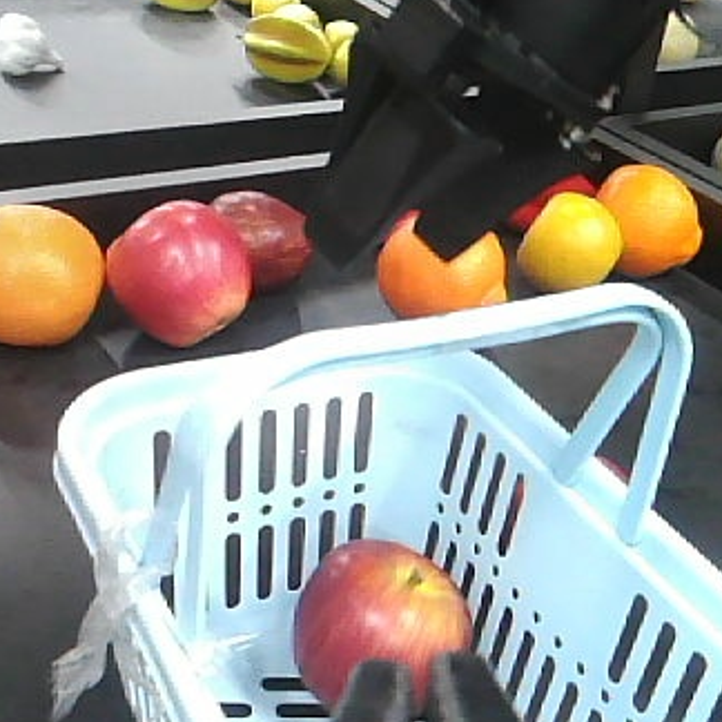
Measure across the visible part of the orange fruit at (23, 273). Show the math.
Actual size ~ 8.9 cm
Endpoints: (23, 206), (23, 346)
Apparent size = 346 - 206 = 140 px
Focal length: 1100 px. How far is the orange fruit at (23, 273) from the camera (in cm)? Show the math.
Depth = focal length * actual size / apparent size = 1100 * 8.9 / 140 = 69.9 cm
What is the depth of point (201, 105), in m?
1.130
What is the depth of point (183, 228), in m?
0.718
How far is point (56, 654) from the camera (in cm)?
52.3
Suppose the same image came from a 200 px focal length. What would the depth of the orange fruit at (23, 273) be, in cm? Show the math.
Depth = focal length * actual size / apparent size = 200 * 8.9 / 140 = 12.7 cm
